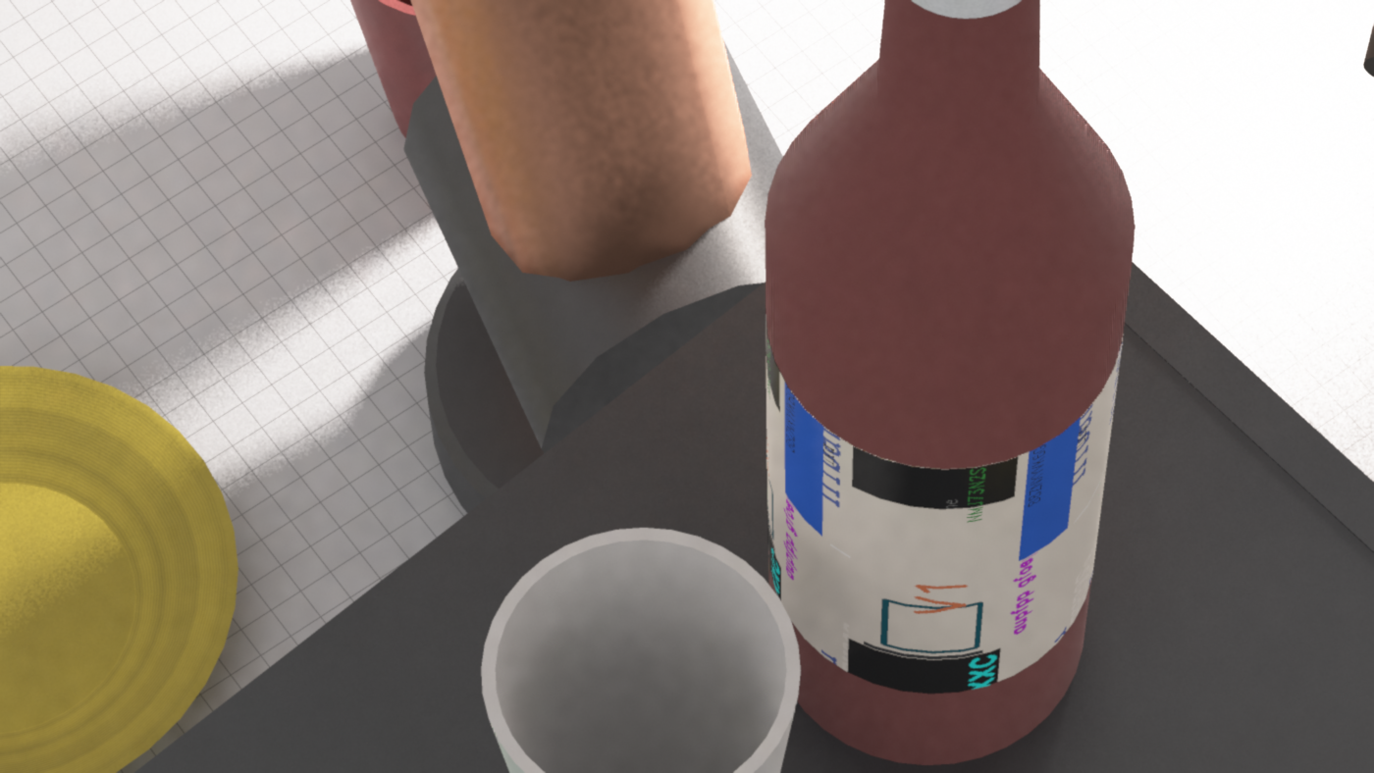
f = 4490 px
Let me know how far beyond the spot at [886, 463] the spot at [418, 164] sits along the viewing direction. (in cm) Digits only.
44
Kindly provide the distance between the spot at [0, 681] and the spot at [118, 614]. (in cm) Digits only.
4
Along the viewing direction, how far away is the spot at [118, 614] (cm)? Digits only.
143
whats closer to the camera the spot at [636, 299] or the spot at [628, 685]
spot at [628, 685]
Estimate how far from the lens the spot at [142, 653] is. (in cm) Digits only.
142
